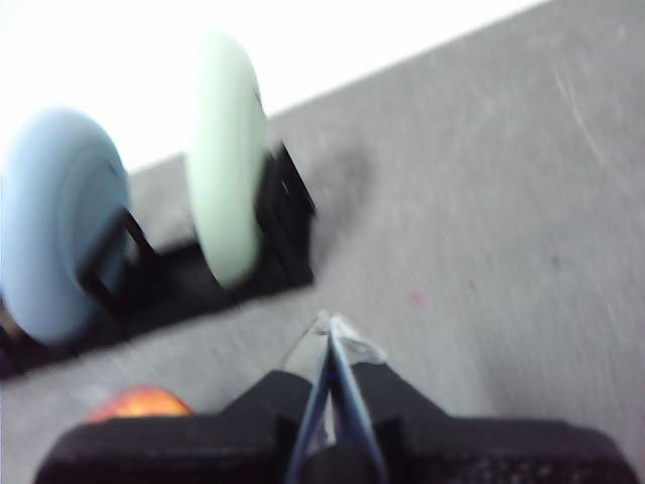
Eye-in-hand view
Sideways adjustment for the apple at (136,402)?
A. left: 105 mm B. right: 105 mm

A

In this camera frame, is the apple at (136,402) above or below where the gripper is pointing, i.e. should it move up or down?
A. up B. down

B

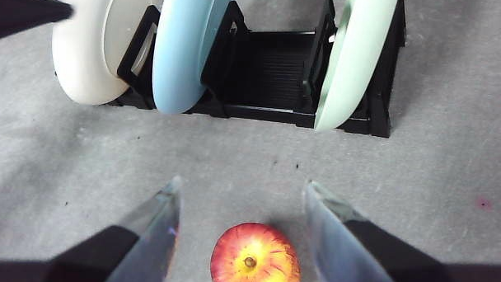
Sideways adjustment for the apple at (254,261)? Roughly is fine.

right: 9 mm

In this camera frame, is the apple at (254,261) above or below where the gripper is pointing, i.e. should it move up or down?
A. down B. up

A

